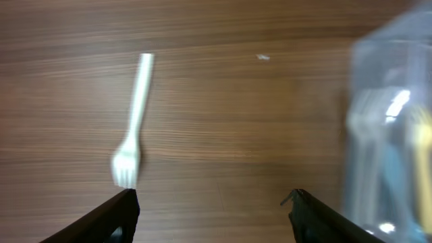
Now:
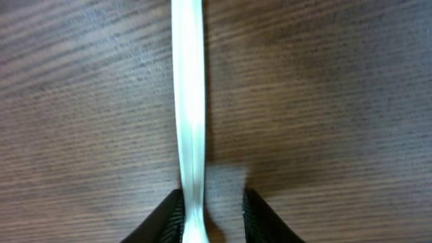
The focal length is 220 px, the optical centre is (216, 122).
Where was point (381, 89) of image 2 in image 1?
[205, 98]
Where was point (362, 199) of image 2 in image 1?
[200, 139]
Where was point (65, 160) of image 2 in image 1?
[94, 104]
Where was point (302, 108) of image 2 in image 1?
[181, 100]
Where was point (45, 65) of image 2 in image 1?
[102, 70]
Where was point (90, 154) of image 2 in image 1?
[105, 103]
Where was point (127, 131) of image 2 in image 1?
[122, 97]
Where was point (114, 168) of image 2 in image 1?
[112, 110]
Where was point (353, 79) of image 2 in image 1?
[197, 93]
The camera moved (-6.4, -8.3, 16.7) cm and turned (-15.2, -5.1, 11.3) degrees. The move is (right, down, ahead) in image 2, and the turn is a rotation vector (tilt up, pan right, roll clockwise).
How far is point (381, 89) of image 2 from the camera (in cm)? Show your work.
Match in image 1: (205, 98)
Lens distortion: small
Corrected for the turn = (205, 98) rotated by (15.2, 5.1, -11.3) degrees = (214, 37)
Disparity in x = 214 - 381 = -167 px
Pixels from centre = 214 - 216 = -2 px
Depth = (focal length * move right - pixels from centre * move ahead) / disparity = (220 * (-6.4) - (-2) * 16.7) / (-167) = (-1408 - (-33.4)) / (-167) = -1374.6 / (-167) = 8.2 cm
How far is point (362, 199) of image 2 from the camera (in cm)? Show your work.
Match in image 1: (200, 139)
Lens distortion: small
Corrected for the turn = (200, 139) rotated by (15.2, 5.1, -11.3) degrees = (217, 81)
Disparity in x = 217 - 362 = -145 px
Pixels from centre = 217 - 216 = 1 px
Depth = (focal length * move right - pixels from centre * move ahead) / disparity = (220 * (-6.4) - 1 * 16.7) / (-145) = (-1408 - 16.7) / (-145) = -1424.7 / (-145) = 9.8 cm
